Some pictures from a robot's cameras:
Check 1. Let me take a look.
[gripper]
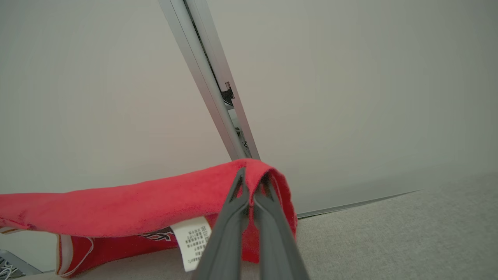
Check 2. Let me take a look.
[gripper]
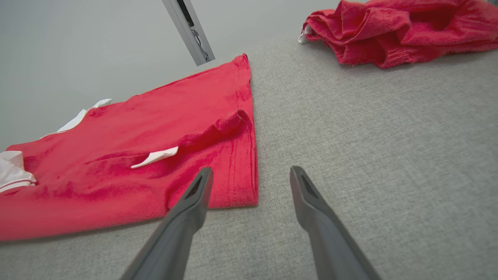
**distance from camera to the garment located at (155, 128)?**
8.4 inches

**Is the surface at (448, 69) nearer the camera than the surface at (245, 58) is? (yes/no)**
yes

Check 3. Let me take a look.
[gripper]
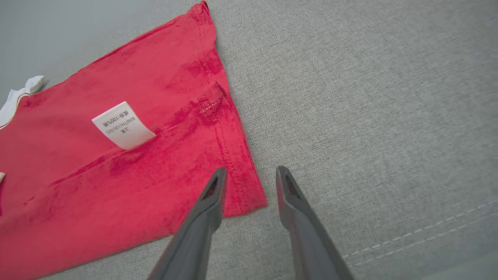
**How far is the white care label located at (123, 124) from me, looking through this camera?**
5.0 inches

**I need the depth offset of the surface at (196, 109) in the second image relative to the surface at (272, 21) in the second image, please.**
-14.0 inches

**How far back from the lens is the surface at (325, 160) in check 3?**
4.4 inches

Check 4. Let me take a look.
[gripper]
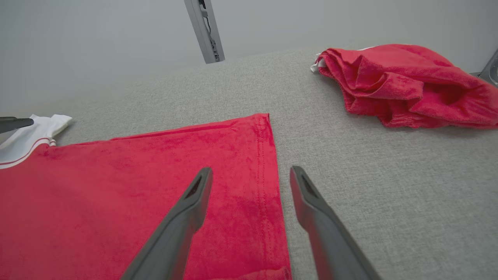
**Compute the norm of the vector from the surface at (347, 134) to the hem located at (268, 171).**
3.3 inches

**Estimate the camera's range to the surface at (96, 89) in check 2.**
24.8 inches

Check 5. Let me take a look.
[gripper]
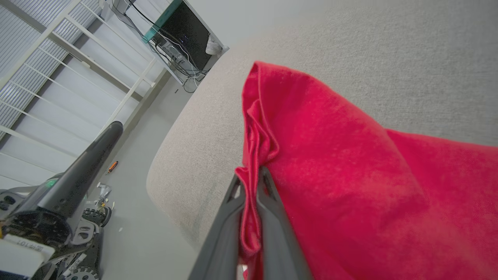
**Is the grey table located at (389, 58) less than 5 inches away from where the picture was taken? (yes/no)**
no

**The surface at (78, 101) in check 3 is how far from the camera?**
8.2 inches

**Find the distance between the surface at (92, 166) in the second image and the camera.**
6.7 inches

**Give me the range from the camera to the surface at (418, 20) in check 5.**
9.1 inches

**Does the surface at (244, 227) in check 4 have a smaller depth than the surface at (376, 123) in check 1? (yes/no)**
yes

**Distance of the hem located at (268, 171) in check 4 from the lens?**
6.7 inches

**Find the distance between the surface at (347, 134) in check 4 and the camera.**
7.3 inches

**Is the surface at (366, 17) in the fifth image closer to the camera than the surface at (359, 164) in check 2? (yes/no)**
no

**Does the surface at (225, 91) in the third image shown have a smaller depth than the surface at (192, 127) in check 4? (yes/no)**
yes

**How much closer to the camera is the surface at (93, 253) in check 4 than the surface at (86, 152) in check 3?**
1.1 inches

